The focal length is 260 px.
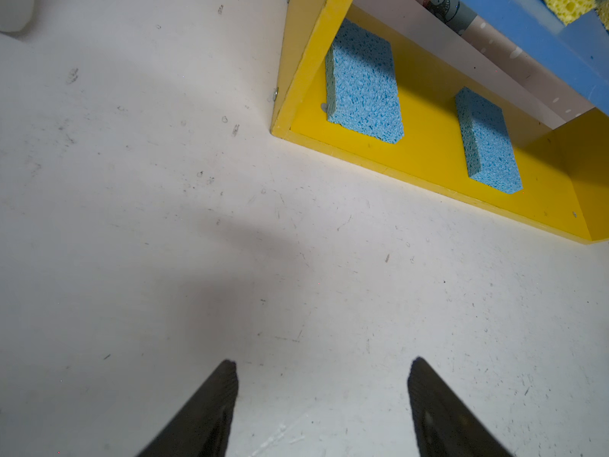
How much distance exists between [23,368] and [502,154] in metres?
0.433

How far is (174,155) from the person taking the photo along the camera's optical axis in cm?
17.8

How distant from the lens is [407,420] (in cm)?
18.4

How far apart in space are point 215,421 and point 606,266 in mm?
597

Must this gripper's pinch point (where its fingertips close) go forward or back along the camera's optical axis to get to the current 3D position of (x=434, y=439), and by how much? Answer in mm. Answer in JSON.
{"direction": "back", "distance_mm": 18}

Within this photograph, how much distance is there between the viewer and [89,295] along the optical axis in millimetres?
141

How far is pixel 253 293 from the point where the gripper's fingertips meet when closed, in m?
0.086

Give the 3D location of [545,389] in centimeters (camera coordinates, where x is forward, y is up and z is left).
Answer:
(24.9, -15.4, -24.6)

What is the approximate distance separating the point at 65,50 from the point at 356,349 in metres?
0.268

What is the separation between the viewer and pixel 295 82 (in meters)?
0.164

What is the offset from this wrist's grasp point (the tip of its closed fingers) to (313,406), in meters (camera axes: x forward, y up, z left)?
(0.070, -0.056, 0.000)

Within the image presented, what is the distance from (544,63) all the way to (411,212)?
0.455 feet

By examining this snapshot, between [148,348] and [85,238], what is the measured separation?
65 mm

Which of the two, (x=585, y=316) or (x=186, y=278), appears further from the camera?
(x=585, y=316)

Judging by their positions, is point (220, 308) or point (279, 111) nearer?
point (220, 308)

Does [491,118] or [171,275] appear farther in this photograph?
[491,118]

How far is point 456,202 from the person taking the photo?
0.281 m

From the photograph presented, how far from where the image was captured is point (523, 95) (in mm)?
456

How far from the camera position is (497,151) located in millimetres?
295

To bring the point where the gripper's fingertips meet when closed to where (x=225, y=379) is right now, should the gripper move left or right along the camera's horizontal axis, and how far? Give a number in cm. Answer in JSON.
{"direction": "left", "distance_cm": 3.1}

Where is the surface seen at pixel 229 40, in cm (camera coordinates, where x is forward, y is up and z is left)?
(22.4, 15.2, 6.4)

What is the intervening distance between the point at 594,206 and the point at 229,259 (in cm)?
53.6

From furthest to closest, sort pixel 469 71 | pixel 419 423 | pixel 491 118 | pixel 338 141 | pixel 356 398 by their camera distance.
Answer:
pixel 469 71 > pixel 491 118 > pixel 338 141 > pixel 356 398 > pixel 419 423

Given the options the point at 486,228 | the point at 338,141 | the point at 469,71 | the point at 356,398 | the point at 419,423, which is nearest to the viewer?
the point at 419,423

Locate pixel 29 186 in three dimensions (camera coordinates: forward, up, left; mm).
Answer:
(145, 21, 144)

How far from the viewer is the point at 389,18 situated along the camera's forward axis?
343 millimetres

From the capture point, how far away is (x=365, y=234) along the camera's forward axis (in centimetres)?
21.9
